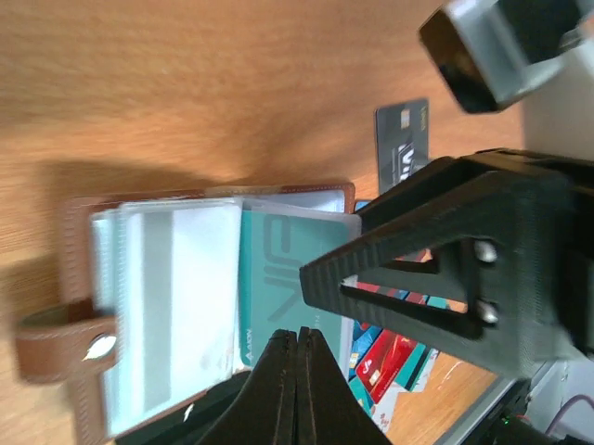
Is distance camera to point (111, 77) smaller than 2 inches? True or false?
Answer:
False.
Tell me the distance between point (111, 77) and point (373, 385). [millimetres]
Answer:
Approximately 257 millimetres.
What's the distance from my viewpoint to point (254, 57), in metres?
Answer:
Somewhere near 0.168 metres.
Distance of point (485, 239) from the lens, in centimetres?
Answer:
It's 11.1 centimetres away.
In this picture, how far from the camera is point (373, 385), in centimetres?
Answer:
Close to 27.1 centimetres.
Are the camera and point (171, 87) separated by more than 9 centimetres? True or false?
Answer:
True.
